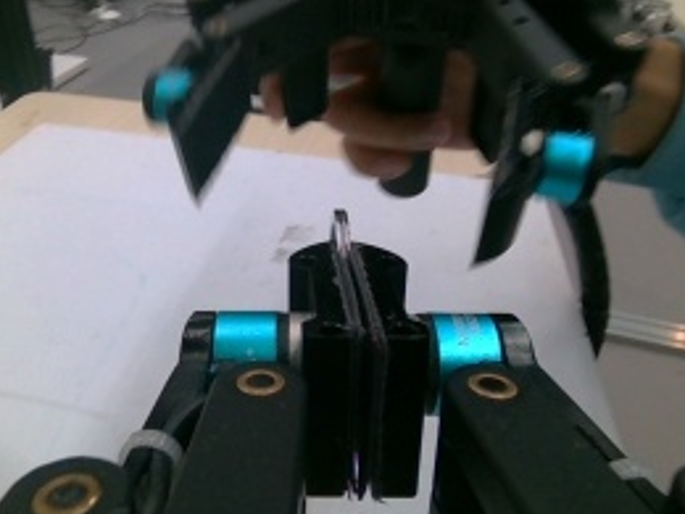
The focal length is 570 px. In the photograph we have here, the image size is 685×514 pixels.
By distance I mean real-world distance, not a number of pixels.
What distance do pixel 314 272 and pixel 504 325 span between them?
0.036m

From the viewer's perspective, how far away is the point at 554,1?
170 millimetres

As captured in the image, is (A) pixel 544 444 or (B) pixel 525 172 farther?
(B) pixel 525 172

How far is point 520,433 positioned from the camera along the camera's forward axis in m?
0.064

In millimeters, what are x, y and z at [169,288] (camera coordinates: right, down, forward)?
(-120, 22, 387)

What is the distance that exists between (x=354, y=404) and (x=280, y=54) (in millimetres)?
122

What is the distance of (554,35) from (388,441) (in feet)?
0.397

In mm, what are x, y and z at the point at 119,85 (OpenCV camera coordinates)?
(-917, -706, 2269)

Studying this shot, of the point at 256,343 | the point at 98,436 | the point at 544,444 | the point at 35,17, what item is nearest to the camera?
the point at 544,444

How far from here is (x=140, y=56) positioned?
8.311 feet

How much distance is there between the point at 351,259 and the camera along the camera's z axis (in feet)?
0.371

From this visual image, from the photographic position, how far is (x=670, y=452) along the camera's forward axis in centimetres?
113.3

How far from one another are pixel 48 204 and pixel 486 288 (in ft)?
1.159

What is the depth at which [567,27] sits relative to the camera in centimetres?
16.6

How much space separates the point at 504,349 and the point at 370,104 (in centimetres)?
14.9

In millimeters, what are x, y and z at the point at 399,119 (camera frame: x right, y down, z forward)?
(21, -51, 216)

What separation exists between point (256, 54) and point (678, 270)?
1.710 meters

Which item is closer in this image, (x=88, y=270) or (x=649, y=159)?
(x=649, y=159)

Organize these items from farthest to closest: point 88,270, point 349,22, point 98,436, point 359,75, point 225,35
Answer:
point 88,270, point 98,436, point 359,75, point 349,22, point 225,35

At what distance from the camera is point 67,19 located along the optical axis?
2.848 metres

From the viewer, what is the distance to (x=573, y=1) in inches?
6.45

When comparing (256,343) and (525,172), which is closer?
(256,343)

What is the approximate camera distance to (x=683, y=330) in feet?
4.636
